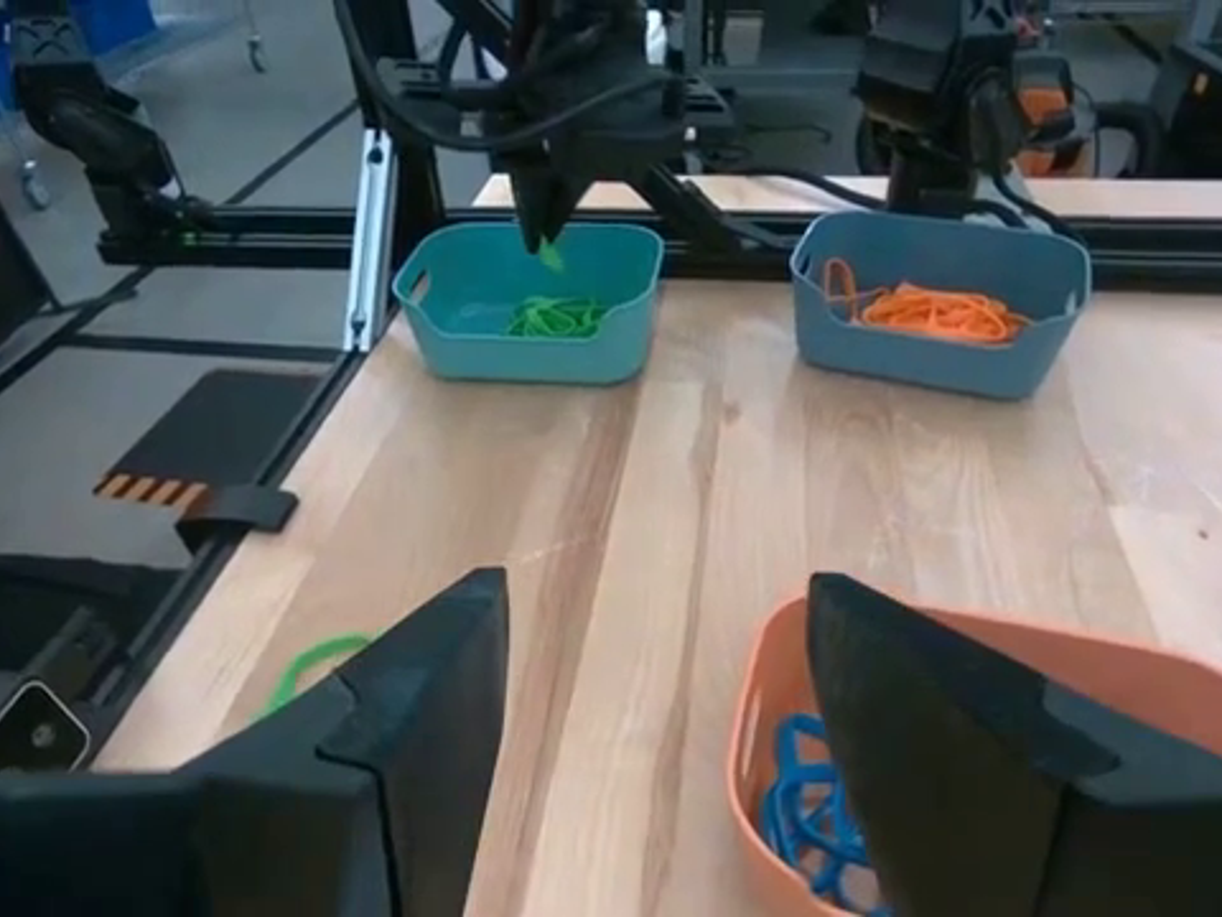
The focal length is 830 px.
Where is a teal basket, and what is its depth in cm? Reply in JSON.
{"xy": [1019, 266], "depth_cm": 48.2}
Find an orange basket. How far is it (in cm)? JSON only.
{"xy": [1149, 683], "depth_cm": 26.6}
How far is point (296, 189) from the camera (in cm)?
284.2
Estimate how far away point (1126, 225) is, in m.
0.566
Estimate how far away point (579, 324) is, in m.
0.527
